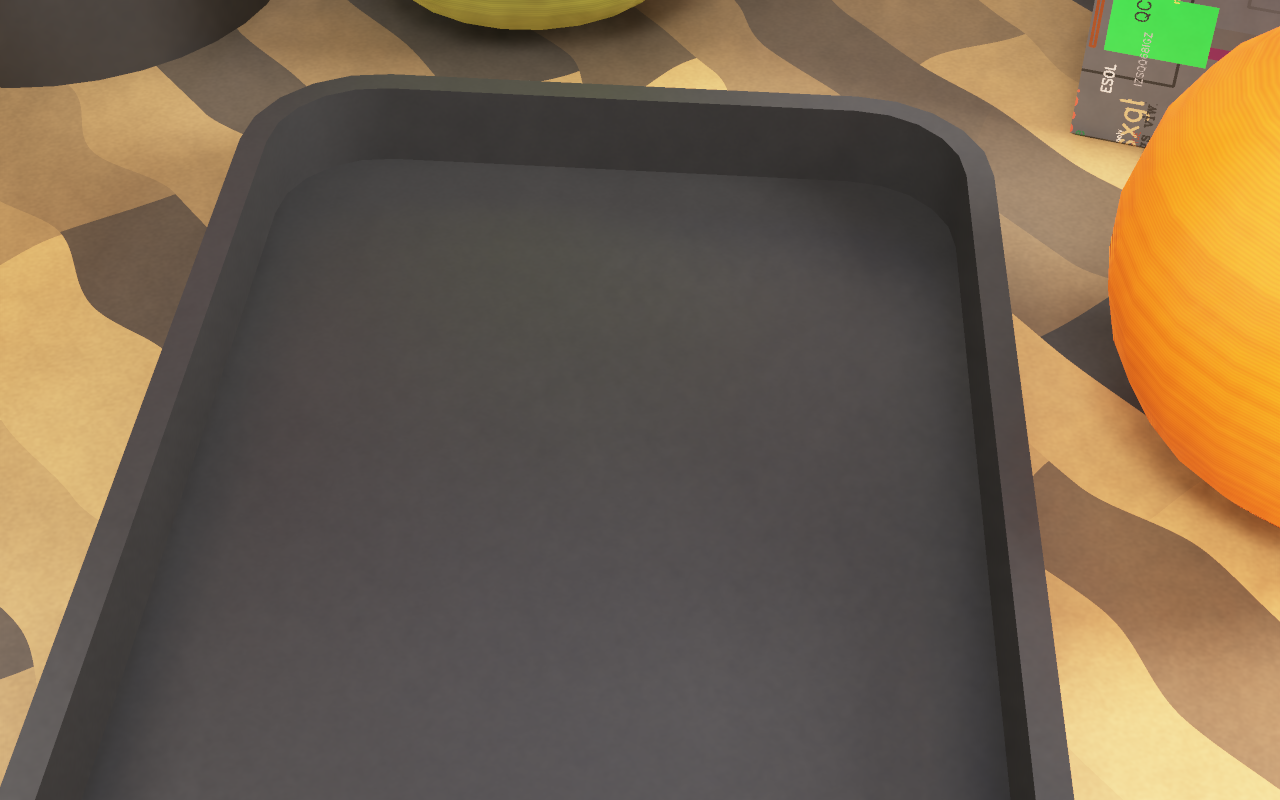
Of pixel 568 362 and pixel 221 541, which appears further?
pixel 568 362

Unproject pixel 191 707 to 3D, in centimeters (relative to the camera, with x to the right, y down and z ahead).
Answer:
(-5.4, 3.7, 24.5)

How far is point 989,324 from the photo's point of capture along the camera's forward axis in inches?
11.09

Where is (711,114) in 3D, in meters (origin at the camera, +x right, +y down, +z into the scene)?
(0.011, -0.046, 0.324)

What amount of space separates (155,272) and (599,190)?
71mm

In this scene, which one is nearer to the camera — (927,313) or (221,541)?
(221,541)

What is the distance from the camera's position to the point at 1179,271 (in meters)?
0.247

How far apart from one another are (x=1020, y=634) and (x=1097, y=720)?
0.068ft

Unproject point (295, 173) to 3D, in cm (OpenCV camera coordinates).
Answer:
(-5.5, -3.6, 32.5)

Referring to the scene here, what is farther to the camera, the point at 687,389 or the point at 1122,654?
the point at 687,389

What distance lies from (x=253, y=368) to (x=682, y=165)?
0.081 m

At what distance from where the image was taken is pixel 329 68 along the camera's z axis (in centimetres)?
35.9

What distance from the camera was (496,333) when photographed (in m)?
0.300

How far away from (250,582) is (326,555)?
0.034 feet

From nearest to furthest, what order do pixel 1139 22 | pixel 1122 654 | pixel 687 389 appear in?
pixel 1122 654 → pixel 687 389 → pixel 1139 22

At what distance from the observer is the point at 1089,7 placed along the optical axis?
14.98 inches

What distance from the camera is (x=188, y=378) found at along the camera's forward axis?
0.273m

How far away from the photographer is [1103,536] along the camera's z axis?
0.900 ft

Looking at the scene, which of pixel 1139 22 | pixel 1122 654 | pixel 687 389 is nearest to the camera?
pixel 1122 654

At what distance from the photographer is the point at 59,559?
267 mm

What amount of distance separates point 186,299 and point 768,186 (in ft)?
0.324

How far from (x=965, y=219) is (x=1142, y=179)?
50mm

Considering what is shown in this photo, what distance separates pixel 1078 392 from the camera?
0.297m
